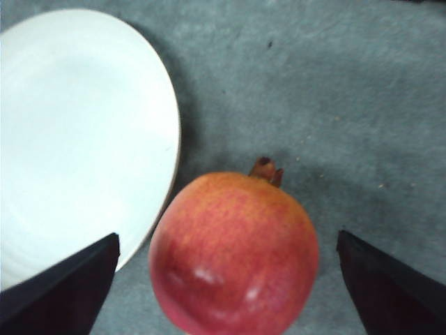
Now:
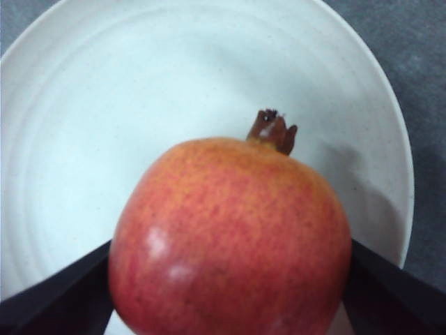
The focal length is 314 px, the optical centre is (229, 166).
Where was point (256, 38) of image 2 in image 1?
[86, 48]
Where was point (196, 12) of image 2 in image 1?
[48, 48]
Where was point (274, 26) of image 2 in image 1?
[91, 37]
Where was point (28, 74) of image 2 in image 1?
out of view
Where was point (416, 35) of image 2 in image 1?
[177, 12]
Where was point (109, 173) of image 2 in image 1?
[23, 165]
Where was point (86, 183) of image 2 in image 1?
[11, 178]
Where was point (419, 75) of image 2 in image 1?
[185, 33]
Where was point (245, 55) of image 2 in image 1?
[84, 61]
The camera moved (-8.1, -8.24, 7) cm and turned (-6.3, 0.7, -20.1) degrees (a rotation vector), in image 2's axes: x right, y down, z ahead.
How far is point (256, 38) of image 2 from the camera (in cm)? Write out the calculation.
Same point in image 1: (86, 48)
Lens distortion: small
Without the rotation = (86, 48) rotated by (6.3, -0.7, 20.1) degrees = (132, -40)
Shift in x = 132 − 256 = -124 px
Pixels from centre = 132 − 229 = -97 px
Depth = (focal length × move right − pixels from centre × move ahead) / shift = (314 × (-8.1) − (-97) × 7) / (-124) = (-2543.4 − (-679)) / (-124) = -1864.4 / (-124) = 15.0 cm
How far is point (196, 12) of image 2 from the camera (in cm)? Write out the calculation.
Same point in image 1: (48, 48)
Lens distortion: small
Without the rotation = (48, 48) rotated by (6.3, -0.7, 20.1) degrees = (93, -54)
Shift in x = 93 − 196 = -103 px
Pixels from centre = 93 − 229 = -136 px
Depth = (focal length × move right − pixels from centre × move ahead) / shift = (314 × (-8.1) − (-136) × 7) / (-103) = (-2543.4 − (-952)) / (-103) = -1591.4 / (-103) = 15.5 cm
